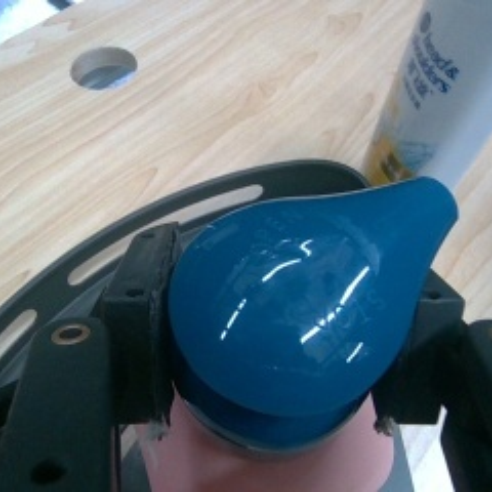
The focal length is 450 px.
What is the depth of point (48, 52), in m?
0.345
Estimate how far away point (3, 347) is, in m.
0.212
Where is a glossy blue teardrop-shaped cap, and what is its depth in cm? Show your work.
Location: (302, 271)
Edges: (172, 329), (419, 291)
Apparent span = √((419 - 172)² + (329 - 291)²) = 250 px
Physical span ≈ 4.5 cm
Distance = focal length × physical span / apparent span = 450 × 4.5 / 250 = 8.1 cm
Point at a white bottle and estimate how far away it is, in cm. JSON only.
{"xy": [482, 42], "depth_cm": 13.9}
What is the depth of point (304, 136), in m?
0.297
